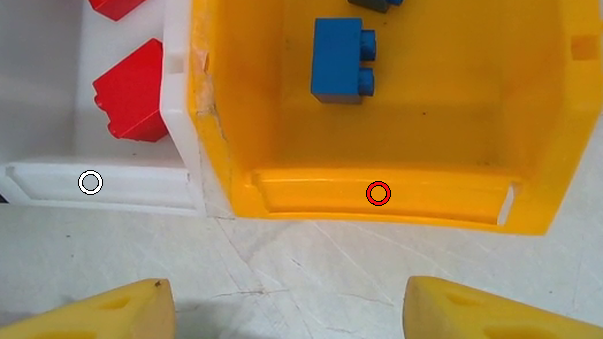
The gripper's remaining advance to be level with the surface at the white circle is 102 millimeters.
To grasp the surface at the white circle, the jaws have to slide left.
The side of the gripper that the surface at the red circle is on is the right.
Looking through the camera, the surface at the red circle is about 167 millimeters away.
